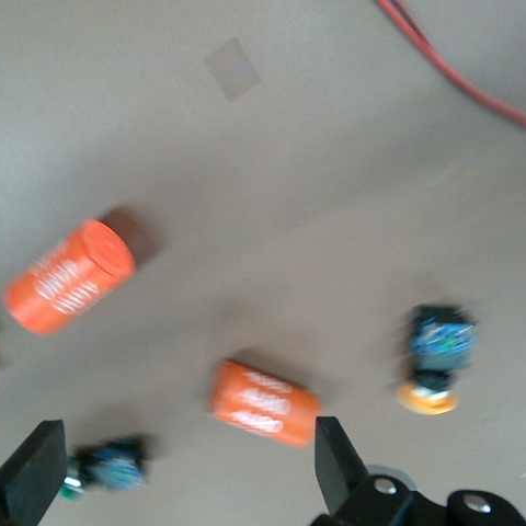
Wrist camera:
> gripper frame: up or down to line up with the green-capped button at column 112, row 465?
The gripper should go down.
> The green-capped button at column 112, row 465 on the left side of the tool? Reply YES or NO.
YES
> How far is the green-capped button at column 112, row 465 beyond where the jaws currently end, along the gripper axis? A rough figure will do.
0.20 meters from the fingertips.
